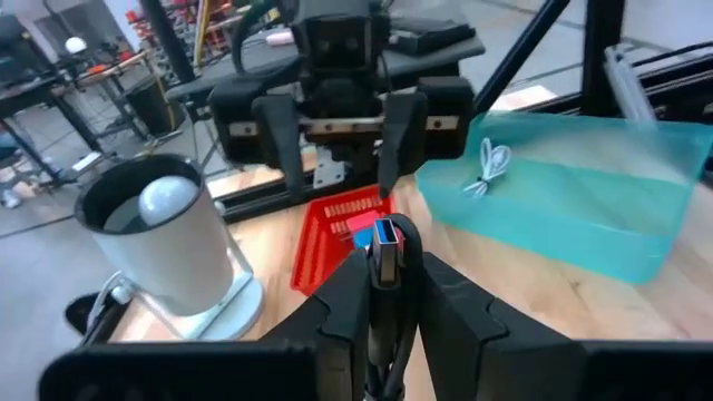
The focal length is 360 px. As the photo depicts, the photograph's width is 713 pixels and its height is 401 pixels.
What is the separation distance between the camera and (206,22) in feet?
3.319

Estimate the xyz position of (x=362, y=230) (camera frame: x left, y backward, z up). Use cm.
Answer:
(-0.3, -43.2, -3.1)

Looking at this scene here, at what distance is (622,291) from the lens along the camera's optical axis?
0.315 meters

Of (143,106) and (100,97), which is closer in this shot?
(143,106)

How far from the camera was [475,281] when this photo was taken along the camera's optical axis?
0.369m

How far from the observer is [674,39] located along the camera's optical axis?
2.322m

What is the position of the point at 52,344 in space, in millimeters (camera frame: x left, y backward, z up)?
(1522, -1772, -700)

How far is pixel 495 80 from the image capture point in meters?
0.490

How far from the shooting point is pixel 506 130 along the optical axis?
500 mm

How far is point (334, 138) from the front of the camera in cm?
27.5

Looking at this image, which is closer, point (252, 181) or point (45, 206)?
point (252, 181)

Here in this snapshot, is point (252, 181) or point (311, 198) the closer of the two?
point (311, 198)

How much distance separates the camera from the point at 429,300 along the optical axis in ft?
0.275

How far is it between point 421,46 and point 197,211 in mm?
649

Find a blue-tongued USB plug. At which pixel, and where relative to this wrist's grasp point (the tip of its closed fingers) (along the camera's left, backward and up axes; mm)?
(386, 236), offset (3, 16, 11)

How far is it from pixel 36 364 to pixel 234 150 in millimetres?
2176

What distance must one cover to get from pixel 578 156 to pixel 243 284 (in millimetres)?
452

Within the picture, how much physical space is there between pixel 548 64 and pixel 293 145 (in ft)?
9.684
